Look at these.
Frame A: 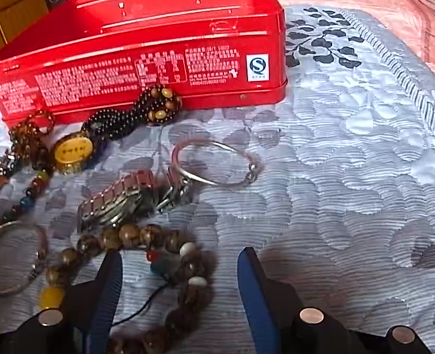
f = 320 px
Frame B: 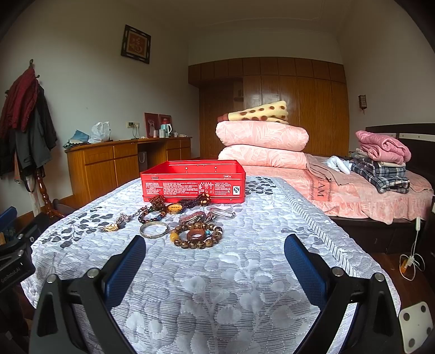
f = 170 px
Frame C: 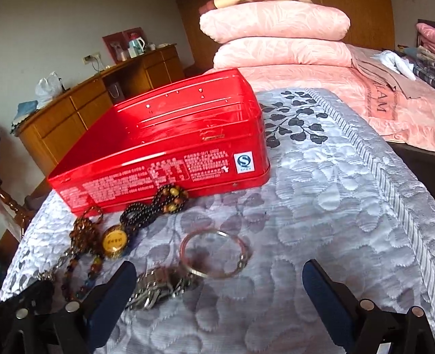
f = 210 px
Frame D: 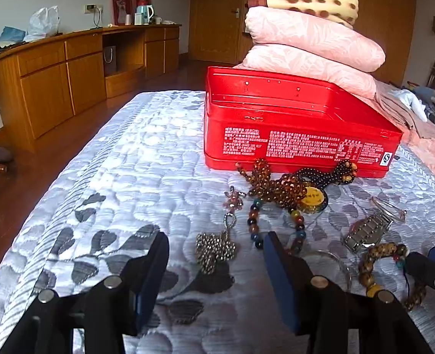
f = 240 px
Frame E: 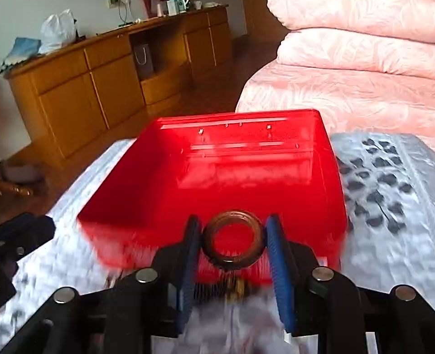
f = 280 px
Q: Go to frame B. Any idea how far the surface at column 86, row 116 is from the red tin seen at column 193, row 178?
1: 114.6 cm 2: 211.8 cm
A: 2
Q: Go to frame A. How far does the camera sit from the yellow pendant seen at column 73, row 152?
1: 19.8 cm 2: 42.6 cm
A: 1
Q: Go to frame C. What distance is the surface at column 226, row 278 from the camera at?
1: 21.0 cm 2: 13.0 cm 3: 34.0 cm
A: 2
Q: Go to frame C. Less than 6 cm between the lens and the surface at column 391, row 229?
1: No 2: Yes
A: 1
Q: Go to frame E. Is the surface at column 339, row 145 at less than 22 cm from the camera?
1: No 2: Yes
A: 1
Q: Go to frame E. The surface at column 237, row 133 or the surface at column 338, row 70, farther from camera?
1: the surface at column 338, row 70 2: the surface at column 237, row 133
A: 1
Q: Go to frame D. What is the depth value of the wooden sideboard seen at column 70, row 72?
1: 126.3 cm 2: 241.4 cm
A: 1
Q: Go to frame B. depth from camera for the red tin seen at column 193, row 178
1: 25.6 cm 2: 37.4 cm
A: 2
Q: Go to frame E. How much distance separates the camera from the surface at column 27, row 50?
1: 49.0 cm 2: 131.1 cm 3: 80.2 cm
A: 2
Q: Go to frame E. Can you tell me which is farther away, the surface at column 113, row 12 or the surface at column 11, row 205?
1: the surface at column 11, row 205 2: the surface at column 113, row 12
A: 2
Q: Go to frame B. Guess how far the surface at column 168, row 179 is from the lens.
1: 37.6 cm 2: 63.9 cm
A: 1
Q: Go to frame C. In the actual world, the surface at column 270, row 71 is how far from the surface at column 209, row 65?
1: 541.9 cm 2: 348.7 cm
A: 2
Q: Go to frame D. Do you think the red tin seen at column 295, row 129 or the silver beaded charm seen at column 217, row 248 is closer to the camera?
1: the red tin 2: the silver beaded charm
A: 2
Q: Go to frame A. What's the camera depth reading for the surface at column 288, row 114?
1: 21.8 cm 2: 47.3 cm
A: 1
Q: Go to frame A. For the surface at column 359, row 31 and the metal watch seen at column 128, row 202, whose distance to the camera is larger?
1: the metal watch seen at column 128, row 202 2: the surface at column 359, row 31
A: 2
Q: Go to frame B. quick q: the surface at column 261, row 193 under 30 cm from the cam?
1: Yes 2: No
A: 2
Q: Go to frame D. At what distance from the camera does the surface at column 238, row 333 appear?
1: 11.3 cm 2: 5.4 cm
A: 1
